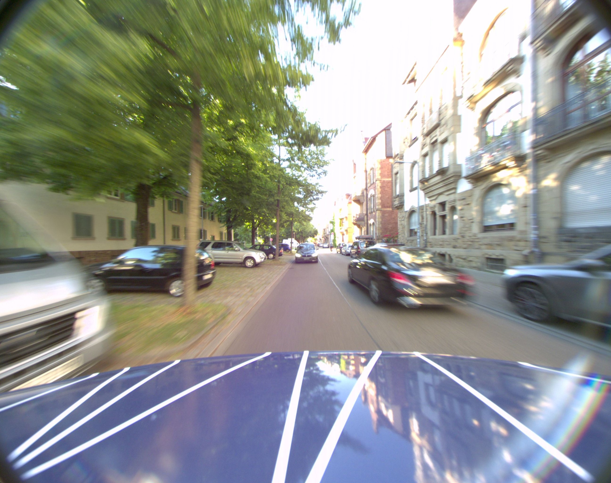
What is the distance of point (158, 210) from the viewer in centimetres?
1920

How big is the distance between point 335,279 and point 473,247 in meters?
7.05

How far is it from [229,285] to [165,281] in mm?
2732

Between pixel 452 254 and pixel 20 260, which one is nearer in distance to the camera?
pixel 20 260

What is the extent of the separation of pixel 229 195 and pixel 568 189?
614 inches

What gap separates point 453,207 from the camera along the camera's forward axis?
11.9 metres

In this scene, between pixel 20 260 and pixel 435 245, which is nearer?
pixel 20 260

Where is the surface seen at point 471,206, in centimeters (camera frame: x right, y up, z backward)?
(816, 185, -1062)

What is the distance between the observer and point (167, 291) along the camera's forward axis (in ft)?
19.0

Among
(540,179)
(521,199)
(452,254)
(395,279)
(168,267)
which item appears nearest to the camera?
(395,279)

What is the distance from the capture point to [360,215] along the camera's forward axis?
99.5ft

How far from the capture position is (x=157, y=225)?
62.3ft

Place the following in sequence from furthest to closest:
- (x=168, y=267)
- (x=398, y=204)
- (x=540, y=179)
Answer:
(x=398, y=204) > (x=540, y=179) > (x=168, y=267)

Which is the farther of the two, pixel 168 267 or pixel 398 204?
pixel 398 204

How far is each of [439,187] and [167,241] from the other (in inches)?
893

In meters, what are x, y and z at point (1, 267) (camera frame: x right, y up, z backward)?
(-3.06, -0.24, -2.16)

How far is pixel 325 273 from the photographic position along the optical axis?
477 inches

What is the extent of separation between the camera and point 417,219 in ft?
54.1

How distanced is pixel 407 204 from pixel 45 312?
19297 millimetres

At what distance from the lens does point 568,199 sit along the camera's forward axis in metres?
6.84

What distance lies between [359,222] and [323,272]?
1900 centimetres

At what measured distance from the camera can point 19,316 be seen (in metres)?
1.71

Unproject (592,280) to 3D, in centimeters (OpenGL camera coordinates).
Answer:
(406, -52, -304)
